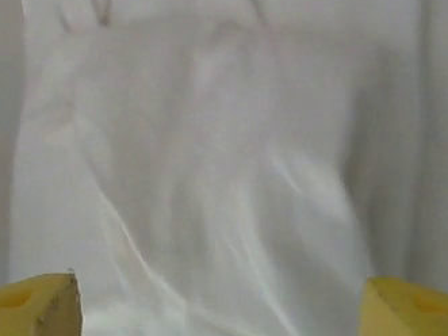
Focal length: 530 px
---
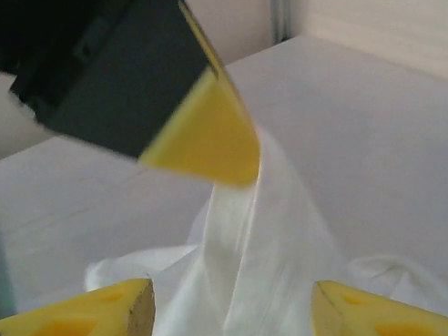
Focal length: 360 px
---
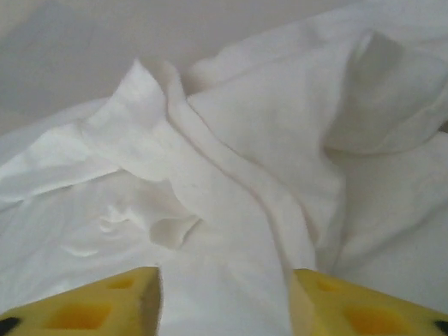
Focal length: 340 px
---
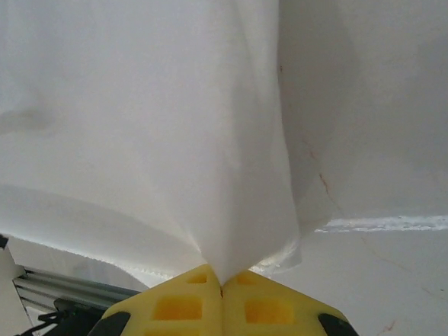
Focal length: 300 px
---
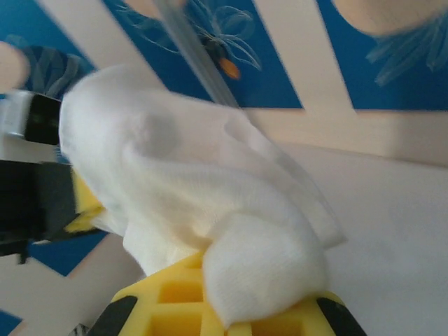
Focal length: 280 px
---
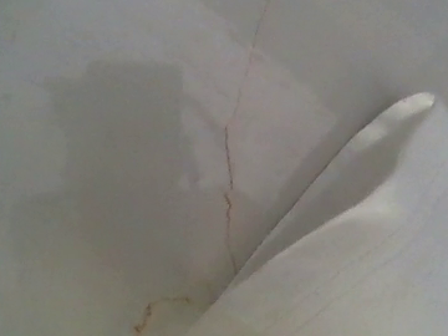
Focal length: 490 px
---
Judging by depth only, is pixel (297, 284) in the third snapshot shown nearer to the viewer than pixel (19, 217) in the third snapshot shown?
Yep

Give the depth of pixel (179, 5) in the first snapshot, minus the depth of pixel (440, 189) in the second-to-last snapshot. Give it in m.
-0.188m

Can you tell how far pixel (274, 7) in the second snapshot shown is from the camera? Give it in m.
Around 0.822m

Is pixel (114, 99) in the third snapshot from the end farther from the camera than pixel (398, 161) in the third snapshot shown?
Yep

